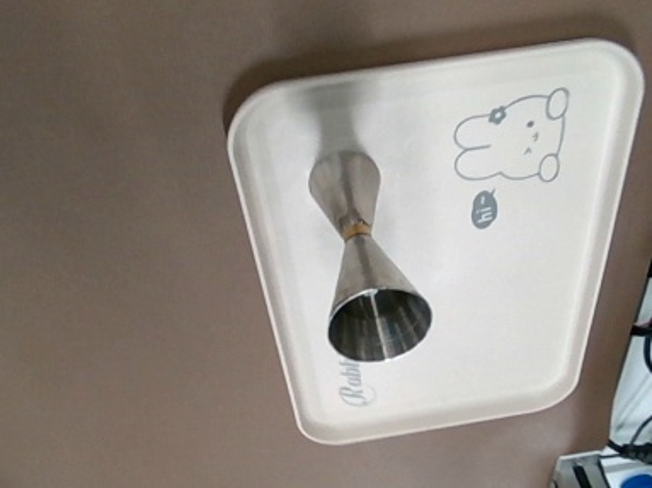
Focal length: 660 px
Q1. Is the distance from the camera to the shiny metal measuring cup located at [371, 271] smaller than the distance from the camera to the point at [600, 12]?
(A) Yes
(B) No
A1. (A) Yes

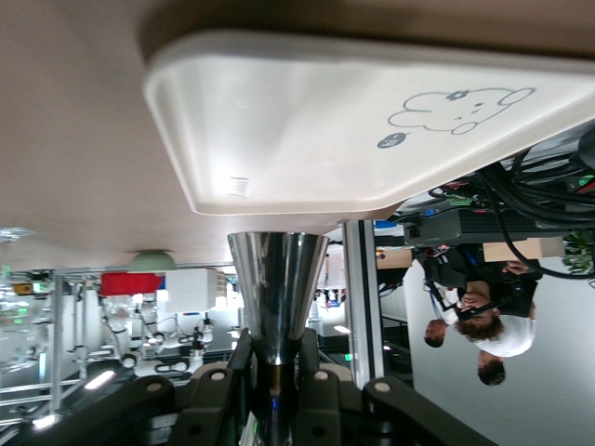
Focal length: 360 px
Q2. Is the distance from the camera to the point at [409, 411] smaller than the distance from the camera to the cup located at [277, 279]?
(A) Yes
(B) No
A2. (A) Yes

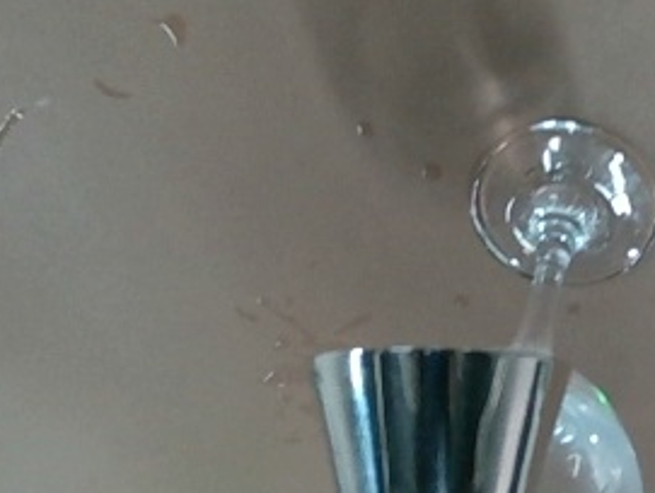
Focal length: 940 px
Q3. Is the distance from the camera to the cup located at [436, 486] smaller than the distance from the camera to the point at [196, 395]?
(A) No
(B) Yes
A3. (B) Yes

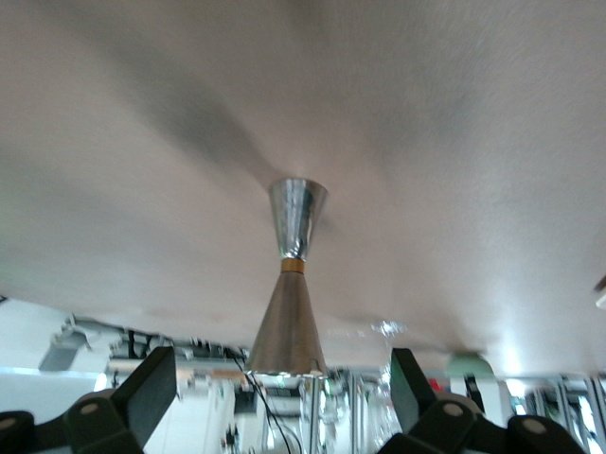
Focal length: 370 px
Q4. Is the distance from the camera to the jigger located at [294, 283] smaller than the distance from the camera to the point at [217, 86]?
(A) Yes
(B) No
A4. (B) No

